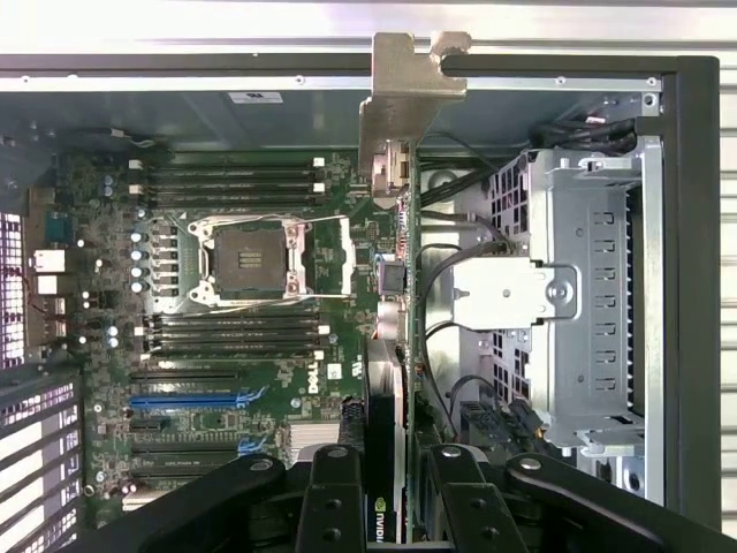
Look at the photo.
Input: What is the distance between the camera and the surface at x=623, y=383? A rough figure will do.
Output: 31 cm
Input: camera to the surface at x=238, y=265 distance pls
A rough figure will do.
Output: 38 cm
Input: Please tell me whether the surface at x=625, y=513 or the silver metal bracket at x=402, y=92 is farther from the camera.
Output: the silver metal bracket at x=402, y=92
